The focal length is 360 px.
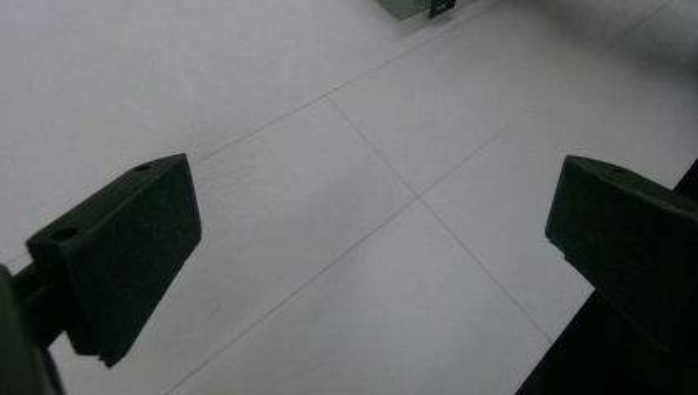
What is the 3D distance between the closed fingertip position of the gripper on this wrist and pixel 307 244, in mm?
95

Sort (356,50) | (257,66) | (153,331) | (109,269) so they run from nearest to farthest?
(109,269), (153,331), (257,66), (356,50)

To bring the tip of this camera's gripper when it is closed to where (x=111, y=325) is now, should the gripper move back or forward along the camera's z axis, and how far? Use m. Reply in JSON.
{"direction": "back", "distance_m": 0.043}

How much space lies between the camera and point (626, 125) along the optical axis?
0.278 meters

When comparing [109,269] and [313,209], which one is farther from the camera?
[313,209]

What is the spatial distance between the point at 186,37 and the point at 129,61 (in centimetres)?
4.1

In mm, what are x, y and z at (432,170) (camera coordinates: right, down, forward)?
(53, -18, 228)

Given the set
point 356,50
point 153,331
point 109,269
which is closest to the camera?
point 109,269

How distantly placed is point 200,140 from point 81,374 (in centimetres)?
12.6

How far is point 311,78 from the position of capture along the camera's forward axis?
24.5cm

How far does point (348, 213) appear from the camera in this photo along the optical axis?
205 mm

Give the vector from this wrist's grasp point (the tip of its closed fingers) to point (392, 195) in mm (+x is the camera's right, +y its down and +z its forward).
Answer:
(21, 3, 108)

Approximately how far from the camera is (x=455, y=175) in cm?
22.9

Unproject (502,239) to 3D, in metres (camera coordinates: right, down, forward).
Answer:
(0.093, 0.025, 0.215)

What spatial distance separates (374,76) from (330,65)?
1.28 inches

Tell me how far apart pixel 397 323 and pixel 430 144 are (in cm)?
11.7

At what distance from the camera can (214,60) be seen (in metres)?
0.238

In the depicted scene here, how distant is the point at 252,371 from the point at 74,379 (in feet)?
0.239

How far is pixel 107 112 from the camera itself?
0.681 ft

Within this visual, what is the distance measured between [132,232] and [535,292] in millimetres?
207

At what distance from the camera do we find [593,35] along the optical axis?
32.2 centimetres

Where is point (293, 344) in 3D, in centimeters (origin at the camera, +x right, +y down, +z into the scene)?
(-2.6, 7.0, 17.0)

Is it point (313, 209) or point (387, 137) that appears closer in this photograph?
point (313, 209)

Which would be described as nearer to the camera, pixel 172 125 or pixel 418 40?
pixel 172 125

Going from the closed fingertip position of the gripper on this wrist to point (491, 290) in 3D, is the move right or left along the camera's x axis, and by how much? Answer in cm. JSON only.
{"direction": "right", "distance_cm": 7.5}

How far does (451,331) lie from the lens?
18.6cm

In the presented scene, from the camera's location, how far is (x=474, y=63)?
0.279m
